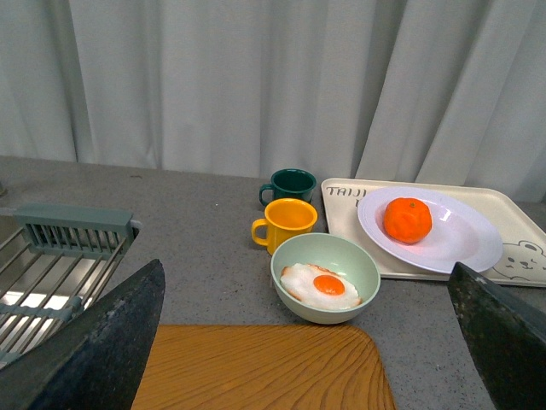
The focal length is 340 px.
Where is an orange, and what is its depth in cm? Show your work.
Position in the image: (406, 219)
Edge pixels: (406, 242), (409, 198)
Apparent span = √((409 - 406)² + (242 - 198)²) = 44 px
True span ≈ 7.2 cm
Distance from the camera = focal length × true span / apparent span = 340 × 7.2 / 44 = 55.6 cm
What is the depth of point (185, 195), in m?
0.653
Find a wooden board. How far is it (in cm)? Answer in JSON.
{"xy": [294, 366], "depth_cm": 35.5}
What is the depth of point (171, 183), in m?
0.688
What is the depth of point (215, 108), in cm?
64.3
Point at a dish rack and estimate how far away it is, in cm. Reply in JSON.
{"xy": [63, 251], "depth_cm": 59.2}
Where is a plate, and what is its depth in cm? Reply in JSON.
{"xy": [463, 237], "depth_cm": 58.0}
